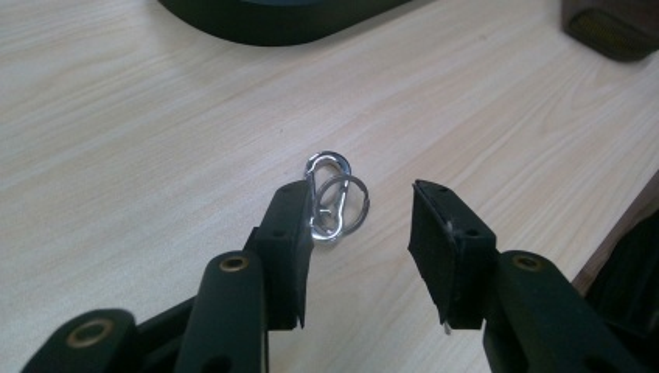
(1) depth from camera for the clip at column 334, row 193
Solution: 17.3 centimeters
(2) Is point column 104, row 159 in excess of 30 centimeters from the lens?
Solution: nope
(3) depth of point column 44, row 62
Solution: 16.2 centimeters
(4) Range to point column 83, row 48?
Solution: 16.9 centimeters
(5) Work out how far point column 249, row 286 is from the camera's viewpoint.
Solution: 6.4 centimeters
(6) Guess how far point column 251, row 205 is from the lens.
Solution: 16.0 centimeters
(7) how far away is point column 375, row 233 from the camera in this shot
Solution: 17.0 centimeters
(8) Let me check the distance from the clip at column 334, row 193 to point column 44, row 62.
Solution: 15.4 centimeters
